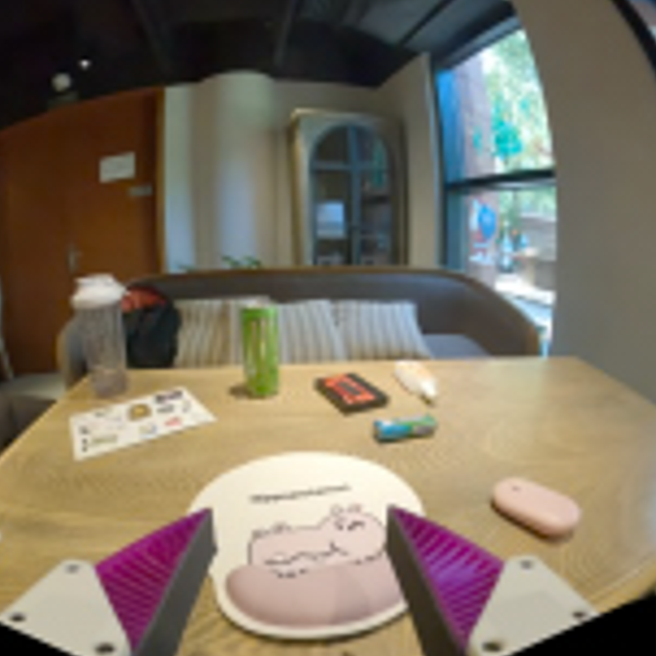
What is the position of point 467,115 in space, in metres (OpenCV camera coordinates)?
(0.980, -1.480, 2.178)

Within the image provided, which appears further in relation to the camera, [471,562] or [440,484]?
[440,484]

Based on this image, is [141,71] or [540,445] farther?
[141,71]

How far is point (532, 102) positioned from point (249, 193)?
228.3cm

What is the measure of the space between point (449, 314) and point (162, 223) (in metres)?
2.367

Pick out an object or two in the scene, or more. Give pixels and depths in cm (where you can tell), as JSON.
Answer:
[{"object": "glass jar", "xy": [97, 332]}, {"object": "sofa", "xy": [371, 310], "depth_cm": 154.9}, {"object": "pink mouse", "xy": [536, 506], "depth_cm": 30.5}, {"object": "wooden table", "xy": [67, 493], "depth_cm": 33.0}, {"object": "green cup", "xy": [258, 345], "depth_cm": 59.3}, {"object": "printed sheet", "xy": [136, 423], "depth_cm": 50.5}]

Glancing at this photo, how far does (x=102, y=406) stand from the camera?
1.836 ft

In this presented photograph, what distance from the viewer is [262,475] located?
392 mm

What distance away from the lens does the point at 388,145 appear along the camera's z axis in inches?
108.20

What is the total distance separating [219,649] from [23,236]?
3.818 metres

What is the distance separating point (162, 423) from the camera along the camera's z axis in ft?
1.675

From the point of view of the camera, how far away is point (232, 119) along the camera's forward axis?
9.329 ft

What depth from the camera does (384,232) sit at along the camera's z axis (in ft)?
9.876

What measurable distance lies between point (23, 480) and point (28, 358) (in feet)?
11.449

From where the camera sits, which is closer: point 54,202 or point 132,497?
point 132,497

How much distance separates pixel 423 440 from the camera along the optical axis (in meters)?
0.473

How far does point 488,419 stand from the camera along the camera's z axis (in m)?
0.524

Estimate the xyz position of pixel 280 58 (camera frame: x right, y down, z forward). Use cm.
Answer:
(-25.3, -177.3, 199.0)
